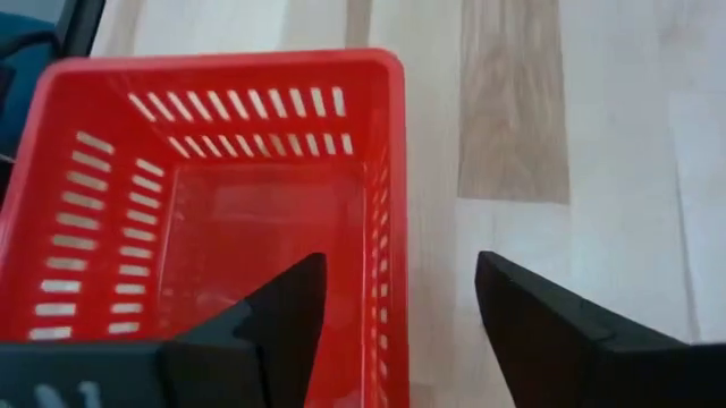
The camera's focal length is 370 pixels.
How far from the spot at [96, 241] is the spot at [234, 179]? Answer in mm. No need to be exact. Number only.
55
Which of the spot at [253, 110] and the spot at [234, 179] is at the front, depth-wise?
spot at [253, 110]
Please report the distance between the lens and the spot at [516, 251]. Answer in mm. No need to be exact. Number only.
145
